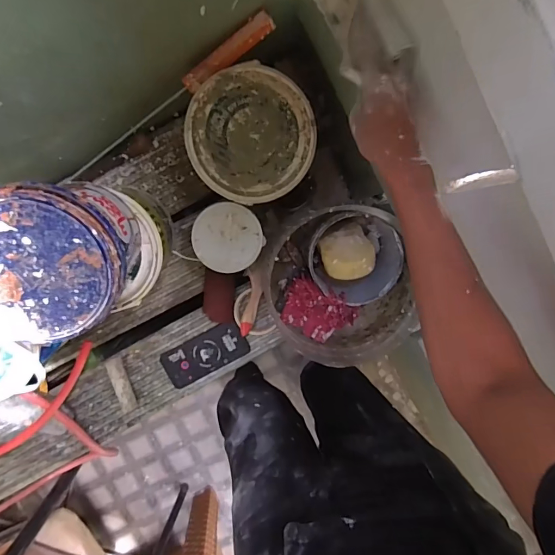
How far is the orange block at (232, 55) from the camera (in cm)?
53.4
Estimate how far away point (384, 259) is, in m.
0.605
